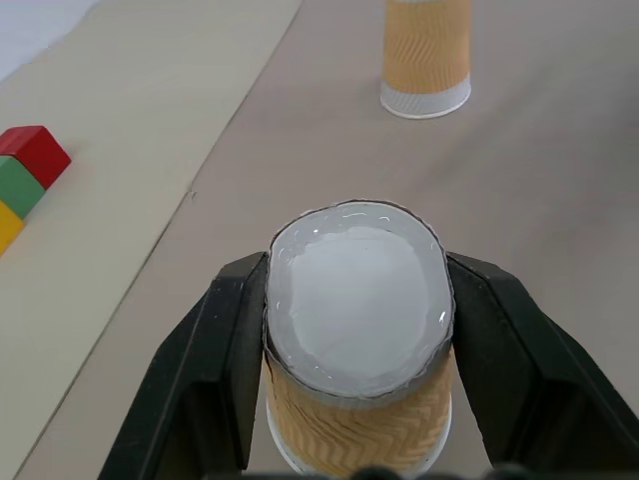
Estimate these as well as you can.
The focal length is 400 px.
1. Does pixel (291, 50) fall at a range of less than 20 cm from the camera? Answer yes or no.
no
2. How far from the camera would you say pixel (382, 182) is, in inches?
10.4 in
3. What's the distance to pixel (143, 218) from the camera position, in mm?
291 mm
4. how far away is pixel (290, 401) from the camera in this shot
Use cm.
9.2 cm
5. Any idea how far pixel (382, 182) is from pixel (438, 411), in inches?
7.2 in
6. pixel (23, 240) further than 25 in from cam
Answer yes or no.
no
